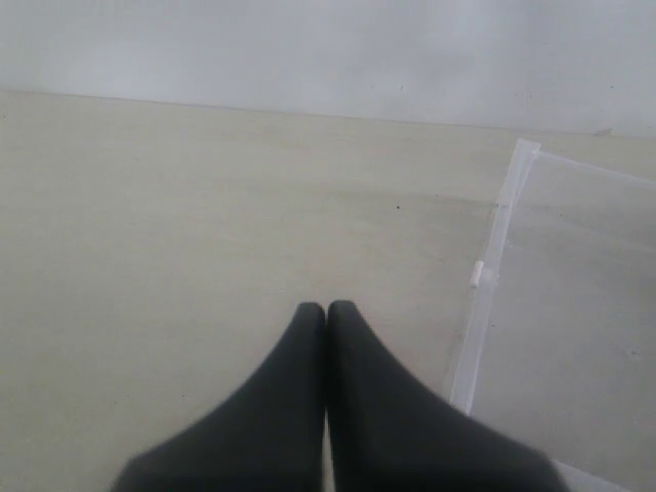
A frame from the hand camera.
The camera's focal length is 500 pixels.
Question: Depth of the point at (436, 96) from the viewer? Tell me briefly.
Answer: Estimated at 49.9 centimetres.

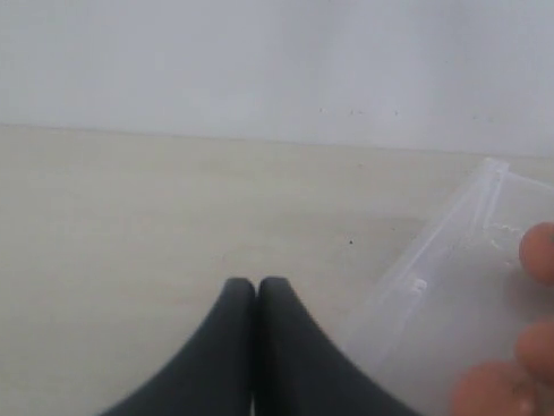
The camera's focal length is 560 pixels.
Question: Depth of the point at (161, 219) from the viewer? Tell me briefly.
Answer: Estimated at 51.3 centimetres.

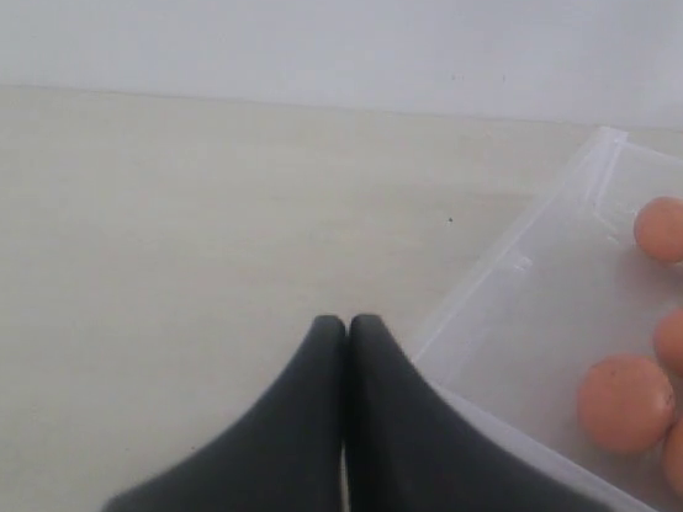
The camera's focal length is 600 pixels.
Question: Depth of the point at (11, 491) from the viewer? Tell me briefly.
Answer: Estimated at 29.0 centimetres.

